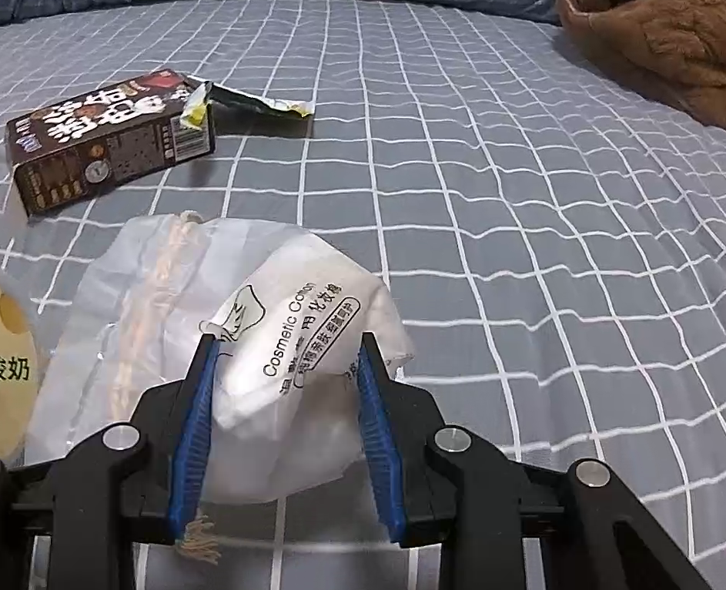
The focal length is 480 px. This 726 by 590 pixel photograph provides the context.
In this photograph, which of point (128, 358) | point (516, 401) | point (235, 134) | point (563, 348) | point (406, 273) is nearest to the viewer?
point (128, 358)

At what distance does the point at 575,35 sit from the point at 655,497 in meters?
0.646

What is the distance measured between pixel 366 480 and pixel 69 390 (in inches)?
4.38

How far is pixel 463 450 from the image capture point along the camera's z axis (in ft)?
0.253

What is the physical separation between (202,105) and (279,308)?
0.739 feet

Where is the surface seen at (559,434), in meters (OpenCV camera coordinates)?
(0.090, 0.064, 0.197)

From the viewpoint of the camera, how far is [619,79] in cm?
55.7

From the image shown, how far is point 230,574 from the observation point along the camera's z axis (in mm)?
147

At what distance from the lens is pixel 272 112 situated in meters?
0.342

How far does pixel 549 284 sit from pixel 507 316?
0.135ft

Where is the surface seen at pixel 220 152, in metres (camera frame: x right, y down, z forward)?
(-0.106, -0.107, 0.335)

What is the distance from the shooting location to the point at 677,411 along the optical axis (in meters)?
0.209

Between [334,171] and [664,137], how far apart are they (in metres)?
0.378

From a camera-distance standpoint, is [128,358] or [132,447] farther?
[128,358]

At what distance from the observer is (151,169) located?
12.09 inches

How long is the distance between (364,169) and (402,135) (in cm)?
6.7

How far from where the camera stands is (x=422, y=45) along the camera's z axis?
58.4 centimetres

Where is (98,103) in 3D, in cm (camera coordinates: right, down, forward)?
(-19.4, -14.0, 29.2)

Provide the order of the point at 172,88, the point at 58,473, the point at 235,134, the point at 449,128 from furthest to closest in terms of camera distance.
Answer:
the point at 449,128 > the point at 235,134 > the point at 172,88 > the point at 58,473

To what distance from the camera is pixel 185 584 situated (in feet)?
0.467

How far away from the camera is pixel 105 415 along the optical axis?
11.5 centimetres

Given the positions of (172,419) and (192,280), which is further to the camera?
(192,280)

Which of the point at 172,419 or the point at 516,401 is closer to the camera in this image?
the point at 172,419
